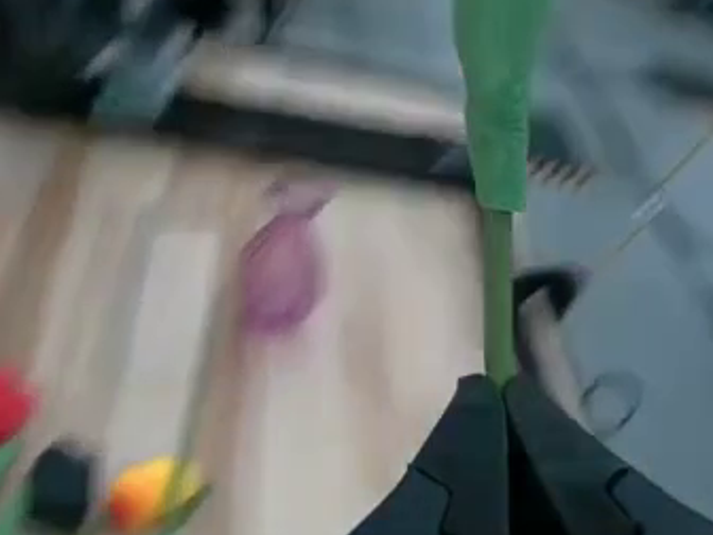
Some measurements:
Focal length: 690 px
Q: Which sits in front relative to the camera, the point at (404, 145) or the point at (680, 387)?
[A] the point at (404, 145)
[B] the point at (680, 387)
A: A
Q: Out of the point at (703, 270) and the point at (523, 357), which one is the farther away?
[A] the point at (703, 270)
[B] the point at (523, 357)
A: A
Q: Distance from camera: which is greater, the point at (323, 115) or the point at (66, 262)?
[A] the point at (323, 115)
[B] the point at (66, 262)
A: A
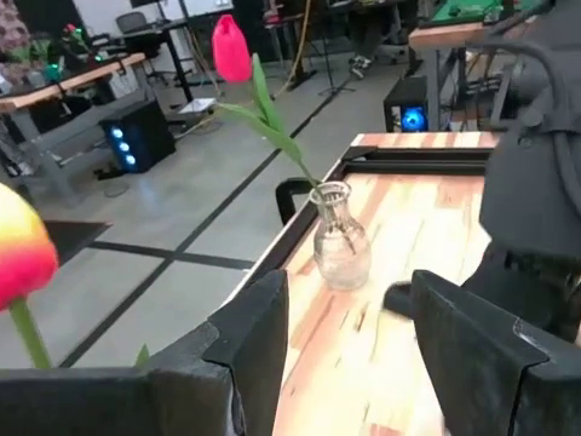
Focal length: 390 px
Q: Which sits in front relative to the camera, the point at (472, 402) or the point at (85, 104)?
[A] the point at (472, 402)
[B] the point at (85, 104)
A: A
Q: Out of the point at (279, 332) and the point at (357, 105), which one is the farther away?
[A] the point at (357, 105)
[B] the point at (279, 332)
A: A
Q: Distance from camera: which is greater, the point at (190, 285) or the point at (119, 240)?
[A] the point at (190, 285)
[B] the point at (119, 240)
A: B
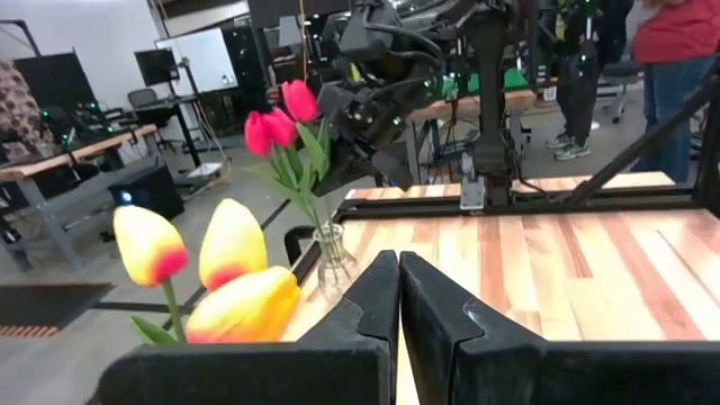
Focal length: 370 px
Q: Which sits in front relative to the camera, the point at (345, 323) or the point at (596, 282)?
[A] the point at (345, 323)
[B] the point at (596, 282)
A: A
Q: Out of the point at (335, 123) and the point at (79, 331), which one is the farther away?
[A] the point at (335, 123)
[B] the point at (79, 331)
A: B
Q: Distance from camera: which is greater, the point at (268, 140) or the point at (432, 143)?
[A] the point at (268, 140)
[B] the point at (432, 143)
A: B
